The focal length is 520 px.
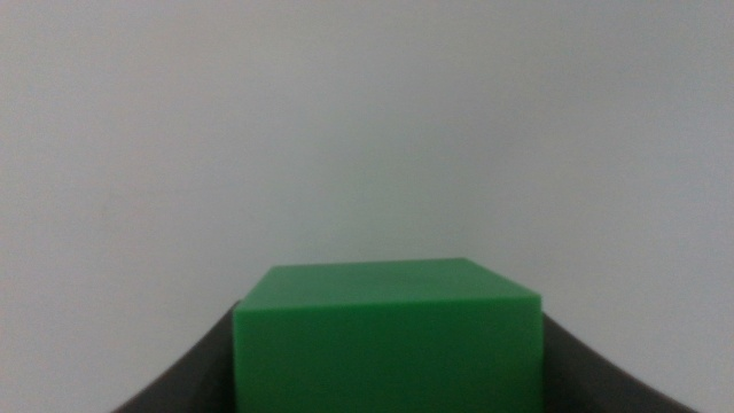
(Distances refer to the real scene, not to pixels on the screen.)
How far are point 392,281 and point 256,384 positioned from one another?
0.053 meters

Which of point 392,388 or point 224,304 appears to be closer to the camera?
point 392,388

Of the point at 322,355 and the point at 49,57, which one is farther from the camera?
the point at 49,57

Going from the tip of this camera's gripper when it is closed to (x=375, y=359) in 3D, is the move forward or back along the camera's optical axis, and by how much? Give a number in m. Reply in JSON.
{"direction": "back", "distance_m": 0.023}

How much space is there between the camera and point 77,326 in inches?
6.46

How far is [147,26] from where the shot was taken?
170mm

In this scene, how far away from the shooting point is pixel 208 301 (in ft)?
0.553

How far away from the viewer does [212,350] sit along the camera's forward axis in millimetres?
94

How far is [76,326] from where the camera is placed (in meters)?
0.164

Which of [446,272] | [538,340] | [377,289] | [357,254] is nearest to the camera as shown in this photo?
[538,340]

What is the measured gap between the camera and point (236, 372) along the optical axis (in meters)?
0.094

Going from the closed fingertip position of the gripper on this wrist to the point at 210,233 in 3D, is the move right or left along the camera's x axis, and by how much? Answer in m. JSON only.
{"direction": "left", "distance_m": 0.055}

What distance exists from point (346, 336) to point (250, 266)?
0.269 ft

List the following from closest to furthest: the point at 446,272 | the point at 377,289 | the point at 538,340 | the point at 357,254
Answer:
1. the point at 538,340
2. the point at 377,289
3. the point at 446,272
4. the point at 357,254

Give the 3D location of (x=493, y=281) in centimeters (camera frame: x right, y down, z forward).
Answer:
(3.2, 1.9, 13.2)

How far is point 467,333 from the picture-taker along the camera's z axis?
10.0 cm

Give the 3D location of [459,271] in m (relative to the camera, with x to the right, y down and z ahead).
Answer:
(0.029, 0.020, 0.160)

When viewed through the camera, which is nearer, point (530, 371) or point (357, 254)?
point (530, 371)

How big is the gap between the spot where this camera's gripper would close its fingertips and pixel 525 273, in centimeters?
8.2

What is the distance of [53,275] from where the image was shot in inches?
6.40

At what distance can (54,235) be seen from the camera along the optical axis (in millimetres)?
163

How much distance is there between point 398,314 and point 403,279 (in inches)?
1.85

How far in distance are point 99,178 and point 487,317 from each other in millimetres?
128

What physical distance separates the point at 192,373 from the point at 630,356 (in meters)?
0.159

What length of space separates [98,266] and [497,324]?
126 millimetres

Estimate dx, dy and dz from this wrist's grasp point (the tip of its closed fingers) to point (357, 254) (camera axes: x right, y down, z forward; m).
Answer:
(-0.007, -0.015, 0.059)

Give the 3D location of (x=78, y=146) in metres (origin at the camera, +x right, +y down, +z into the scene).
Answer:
(-0.090, -0.019, 0.164)
